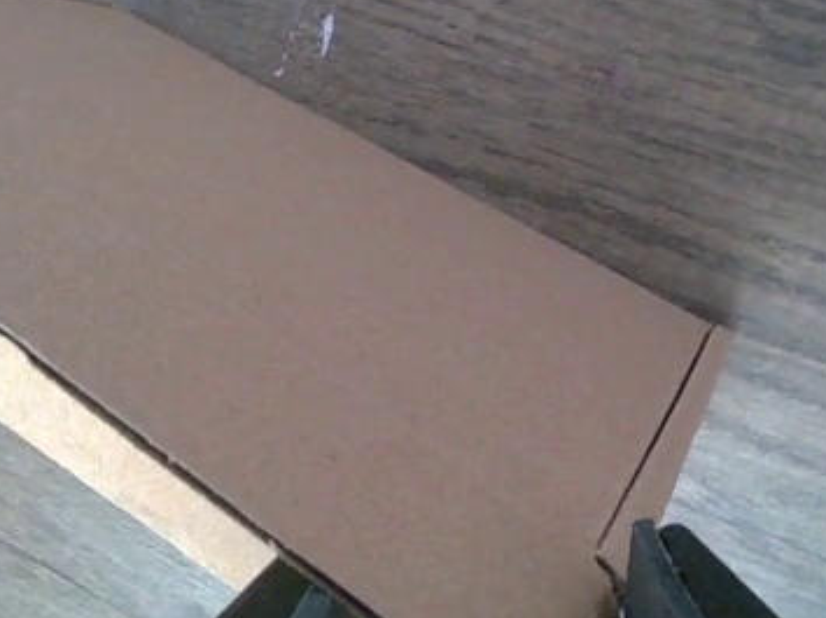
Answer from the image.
[request] Which way should I jog the tool to line it up with the box at (281, 341), left or right?
[reply] Left
[request] Along the approach direction, how far is the box at (281, 341) past the fingertips?
[reply] 2.8 centimeters
